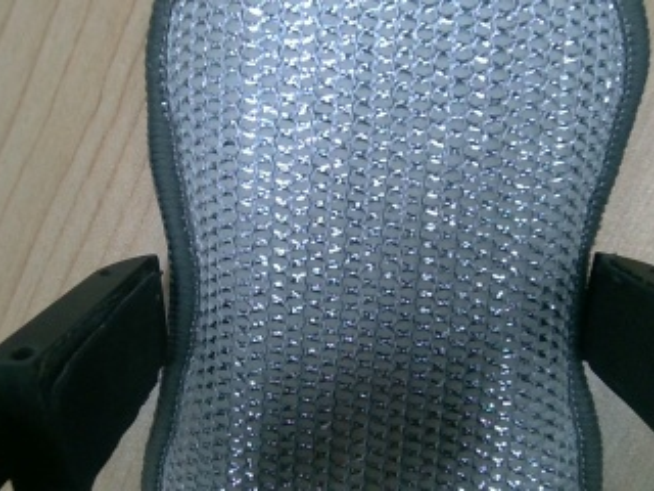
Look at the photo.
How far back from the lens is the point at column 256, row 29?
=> 72 millimetres
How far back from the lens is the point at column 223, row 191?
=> 76 millimetres
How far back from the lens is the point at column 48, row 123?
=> 100 millimetres
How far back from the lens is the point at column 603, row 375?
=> 81 millimetres
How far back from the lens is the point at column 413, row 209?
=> 76 millimetres
